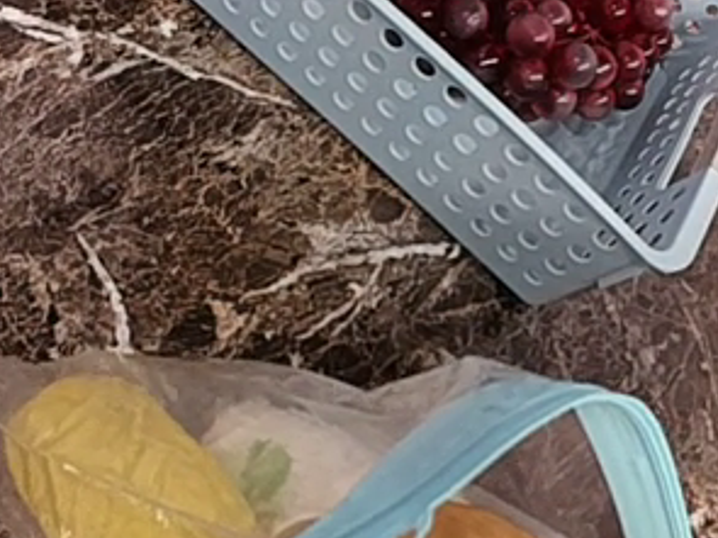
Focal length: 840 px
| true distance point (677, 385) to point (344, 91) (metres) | 0.211 |
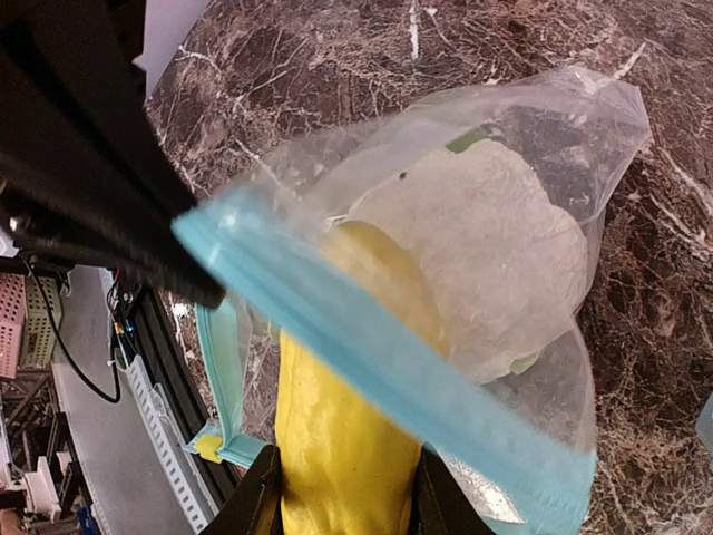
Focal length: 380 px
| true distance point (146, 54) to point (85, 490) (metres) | 0.788 |
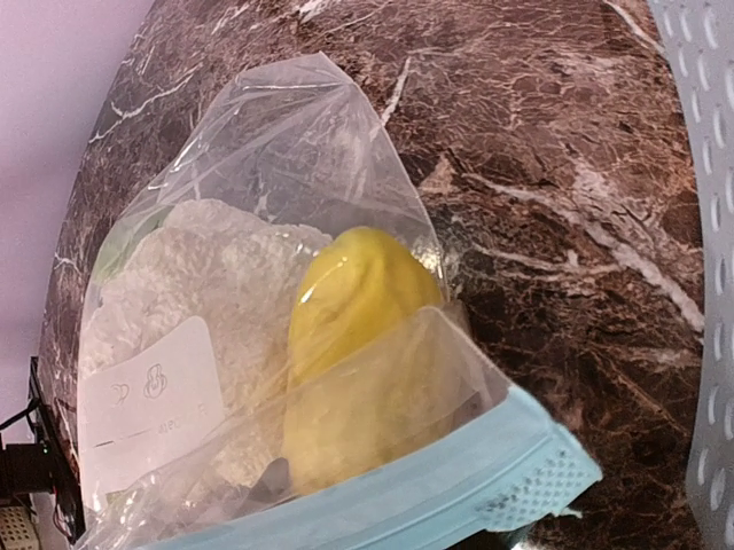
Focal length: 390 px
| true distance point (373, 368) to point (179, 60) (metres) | 0.342 |
